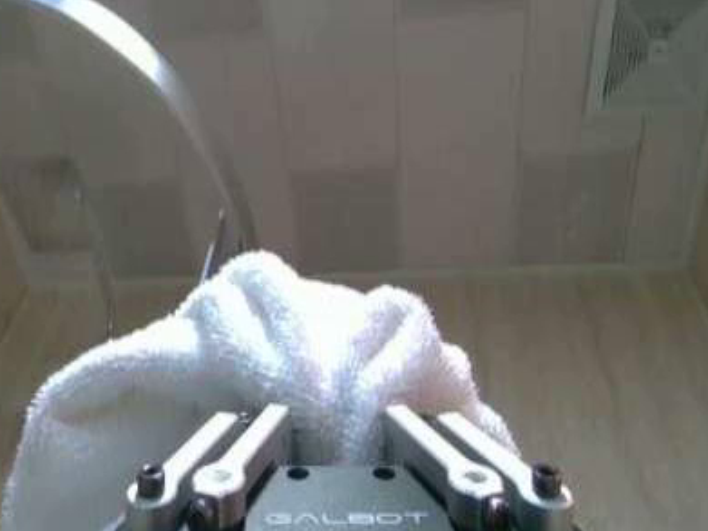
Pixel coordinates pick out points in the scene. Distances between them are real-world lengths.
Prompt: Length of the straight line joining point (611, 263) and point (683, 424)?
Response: 0.41 metres

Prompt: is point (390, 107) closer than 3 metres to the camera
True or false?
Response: true

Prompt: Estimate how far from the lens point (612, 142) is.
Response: 1.59 metres

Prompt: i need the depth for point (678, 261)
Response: 1.76 metres

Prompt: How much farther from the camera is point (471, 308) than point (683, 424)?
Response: 0.25 metres

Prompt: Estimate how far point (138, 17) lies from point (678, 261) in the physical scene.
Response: 1.57 metres

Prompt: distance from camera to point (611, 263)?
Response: 1.77 metres

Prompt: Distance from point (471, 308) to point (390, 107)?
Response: 0.50 metres

